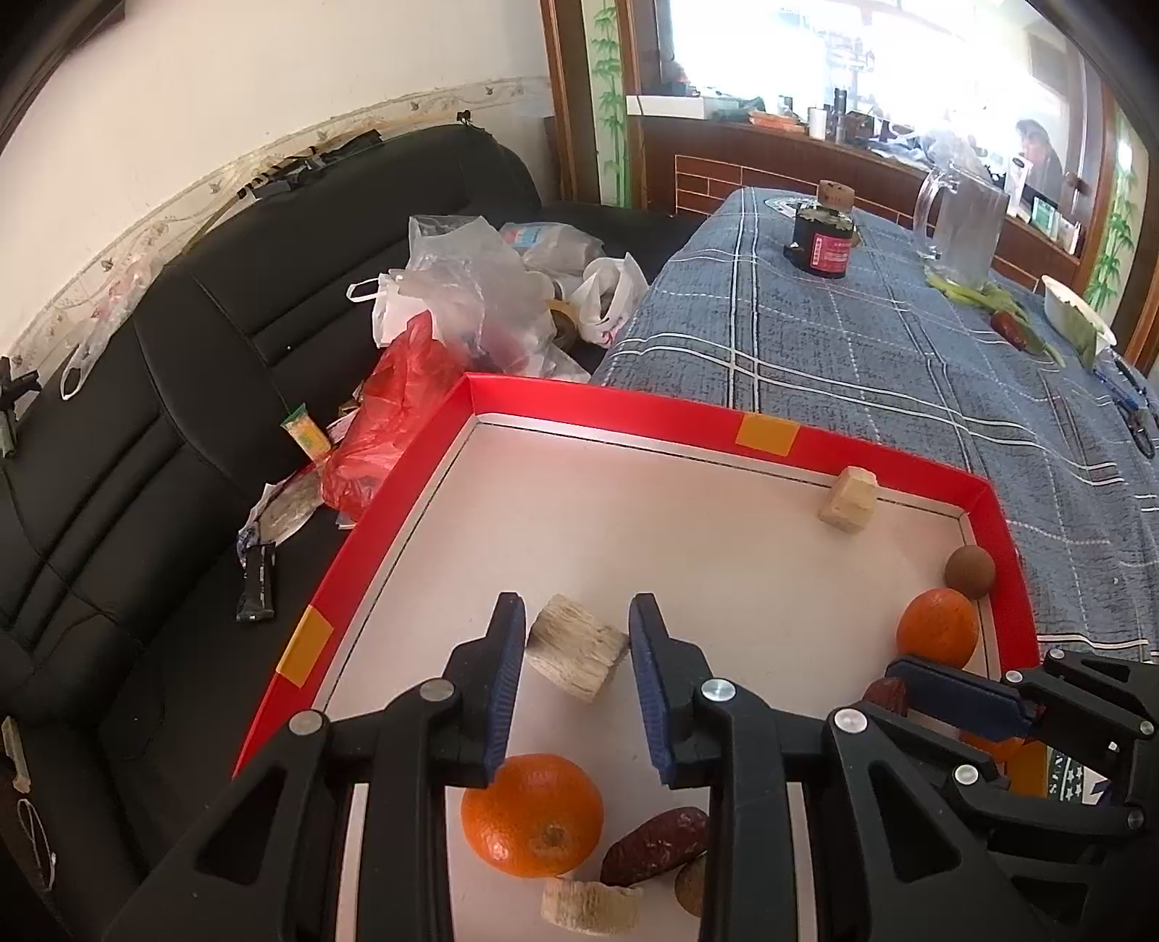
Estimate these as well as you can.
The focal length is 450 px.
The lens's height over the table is 15.7 cm.
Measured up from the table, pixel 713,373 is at 0.0 cm.
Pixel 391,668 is 1.8 cm above the table.
